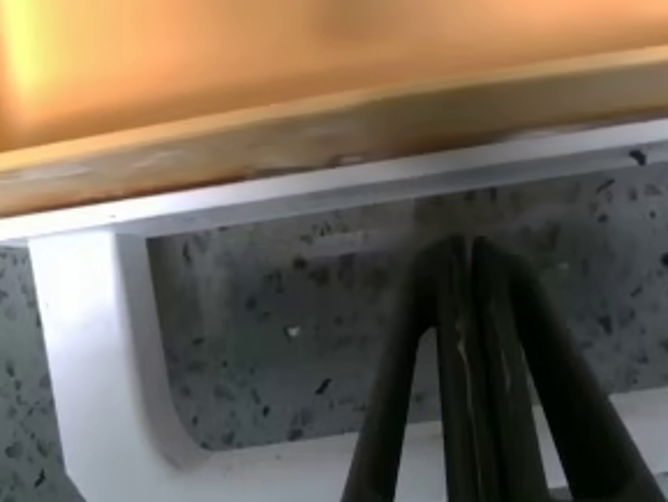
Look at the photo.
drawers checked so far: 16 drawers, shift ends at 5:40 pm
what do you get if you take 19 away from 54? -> 54 minus 19 is 35.
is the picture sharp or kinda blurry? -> it's fairly soft and blurry, without much fine detail.
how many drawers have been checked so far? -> 16 drawers
How much distance separates the camera from the point at column 290, row 348? Reply in plain English. -> Relative to the camera, the point at column 290, row 348 sits at a depth of 0.157 m.
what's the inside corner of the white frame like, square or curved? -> the lower left inside corner is curved.
Can you tell how far the point at column 451, row 297 is from the camera? Reply in plain English. -> The point at column 451, row 297 appears at a camera distance of 0.104 m.
Give the depth of the white loop handle at column 234, row 493 relative to the camera. Reply in plain English. -> The white loop handle at column 234, row 493 is at a depth of 0.126 m.
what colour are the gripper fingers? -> the gripper fingers are black.
